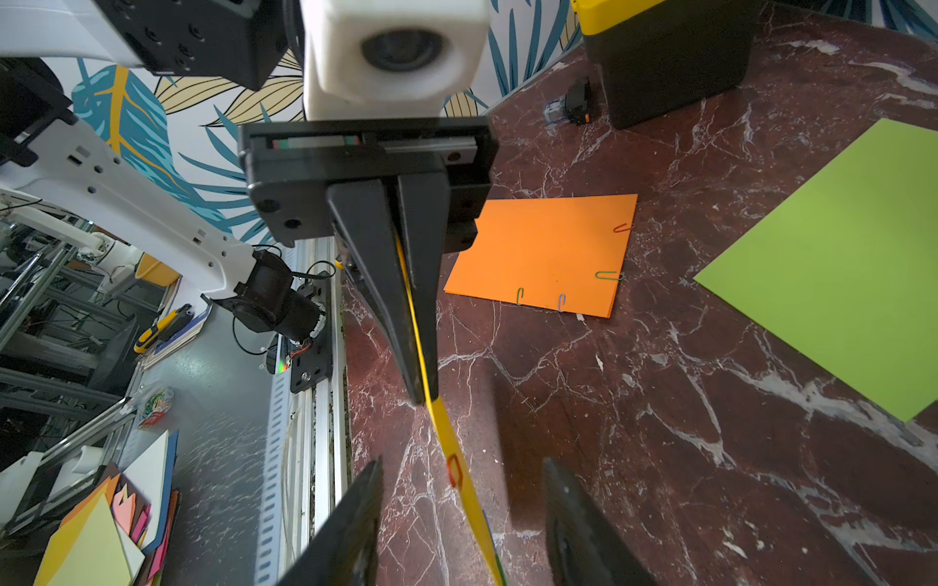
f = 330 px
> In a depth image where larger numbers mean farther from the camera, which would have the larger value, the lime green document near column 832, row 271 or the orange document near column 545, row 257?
the orange document
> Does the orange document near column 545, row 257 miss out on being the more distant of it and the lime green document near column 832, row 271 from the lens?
no
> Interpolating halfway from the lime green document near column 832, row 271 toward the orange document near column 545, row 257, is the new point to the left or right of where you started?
left
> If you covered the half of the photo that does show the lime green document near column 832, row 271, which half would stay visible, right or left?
left
